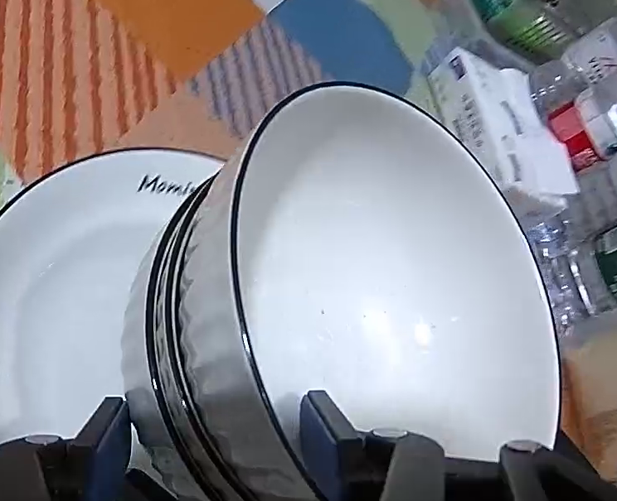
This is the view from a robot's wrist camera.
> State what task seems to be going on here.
A gripper seems to be handling a stack of bowls next to a plate.
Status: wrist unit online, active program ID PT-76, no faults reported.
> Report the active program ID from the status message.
The active program ID is PT-76.
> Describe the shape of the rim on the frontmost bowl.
The rim is round, appearing as an oval because the bowl is tilted.
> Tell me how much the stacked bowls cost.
Can't tell their price from the photo.
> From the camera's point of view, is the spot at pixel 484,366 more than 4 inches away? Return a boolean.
true
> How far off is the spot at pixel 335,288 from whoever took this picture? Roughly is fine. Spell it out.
eight inches
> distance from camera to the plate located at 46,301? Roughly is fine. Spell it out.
eight inches
